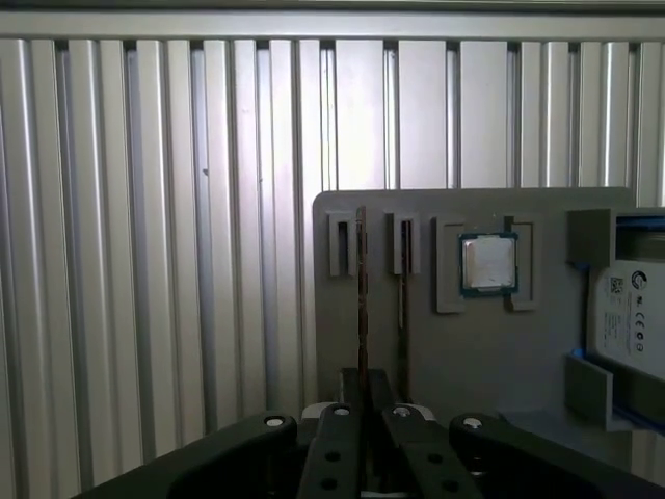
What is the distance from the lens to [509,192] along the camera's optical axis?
0.830ft

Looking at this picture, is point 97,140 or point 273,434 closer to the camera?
point 273,434

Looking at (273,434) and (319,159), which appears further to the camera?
(319,159)

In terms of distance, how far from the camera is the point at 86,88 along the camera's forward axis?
0.804 feet

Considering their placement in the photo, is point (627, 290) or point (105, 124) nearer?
point (627, 290)

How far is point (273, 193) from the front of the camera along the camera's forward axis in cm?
25.5

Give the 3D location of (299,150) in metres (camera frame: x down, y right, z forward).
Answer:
(-0.064, -0.021, 0.254)

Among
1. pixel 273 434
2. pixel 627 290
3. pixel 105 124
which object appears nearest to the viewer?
pixel 273 434

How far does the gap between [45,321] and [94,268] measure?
0.149ft

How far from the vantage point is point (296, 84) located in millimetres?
253

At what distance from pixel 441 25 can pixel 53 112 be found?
0.243 meters

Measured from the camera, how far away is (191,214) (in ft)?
0.829

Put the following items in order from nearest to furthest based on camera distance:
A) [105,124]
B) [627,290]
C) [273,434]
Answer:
[273,434], [627,290], [105,124]

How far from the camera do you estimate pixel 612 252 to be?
22.1 centimetres

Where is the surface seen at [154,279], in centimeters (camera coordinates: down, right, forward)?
(1.5, -11.1, 25.4)

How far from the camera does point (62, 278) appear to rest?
25.0 centimetres

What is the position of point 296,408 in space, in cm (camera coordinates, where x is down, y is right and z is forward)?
(9.8, -2.3, 26.1)

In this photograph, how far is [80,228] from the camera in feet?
0.819

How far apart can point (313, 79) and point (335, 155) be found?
48 millimetres

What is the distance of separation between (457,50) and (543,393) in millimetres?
226

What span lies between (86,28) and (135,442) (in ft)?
0.840

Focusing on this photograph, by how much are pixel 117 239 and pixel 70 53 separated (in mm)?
114

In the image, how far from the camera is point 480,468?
0.323 feet
